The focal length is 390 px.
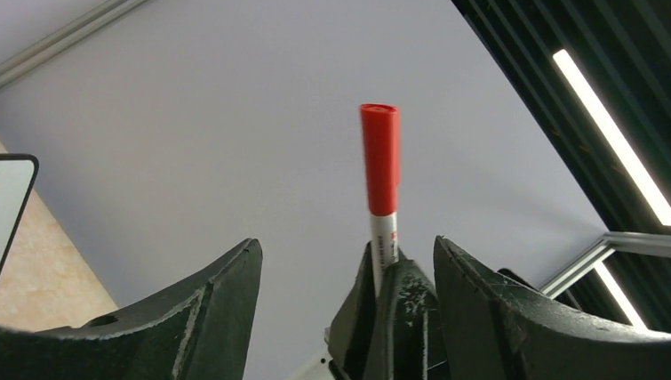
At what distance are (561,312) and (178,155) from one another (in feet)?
2.710

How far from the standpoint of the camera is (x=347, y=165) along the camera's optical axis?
2.733 ft

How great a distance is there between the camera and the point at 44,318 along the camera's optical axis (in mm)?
548

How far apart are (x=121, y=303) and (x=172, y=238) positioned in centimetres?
16.2

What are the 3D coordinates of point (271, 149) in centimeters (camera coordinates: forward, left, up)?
(82.4, 13.6, 8.5)

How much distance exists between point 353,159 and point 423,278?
0.681 meters

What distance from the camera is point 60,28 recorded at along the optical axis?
2.594 feet

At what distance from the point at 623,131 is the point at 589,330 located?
2718 mm

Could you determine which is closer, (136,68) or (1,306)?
(1,306)

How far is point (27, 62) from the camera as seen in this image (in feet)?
2.578

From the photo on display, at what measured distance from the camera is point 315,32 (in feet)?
2.772

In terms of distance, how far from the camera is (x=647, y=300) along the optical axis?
9.257 feet

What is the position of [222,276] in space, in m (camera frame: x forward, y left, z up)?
(0.100, 0.029, -0.022)

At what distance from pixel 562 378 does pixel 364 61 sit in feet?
2.800

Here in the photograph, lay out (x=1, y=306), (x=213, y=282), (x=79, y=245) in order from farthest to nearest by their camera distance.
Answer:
1. (x=79, y=245)
2. (x=1, y=306)
3. (x=213, y=282)

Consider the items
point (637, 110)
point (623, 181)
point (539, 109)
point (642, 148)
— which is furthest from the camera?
point (539, 109)

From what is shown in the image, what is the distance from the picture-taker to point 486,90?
86.3 cm

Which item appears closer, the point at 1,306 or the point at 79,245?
the point at 1,306

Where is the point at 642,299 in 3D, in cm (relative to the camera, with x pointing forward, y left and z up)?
(285.7, -237.6, -84.7)

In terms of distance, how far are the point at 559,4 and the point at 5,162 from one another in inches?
103.57

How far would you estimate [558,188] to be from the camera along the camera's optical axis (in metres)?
0.866

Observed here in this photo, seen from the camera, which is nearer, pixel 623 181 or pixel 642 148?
pixel 642 148

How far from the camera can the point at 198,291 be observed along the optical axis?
0.090 metres
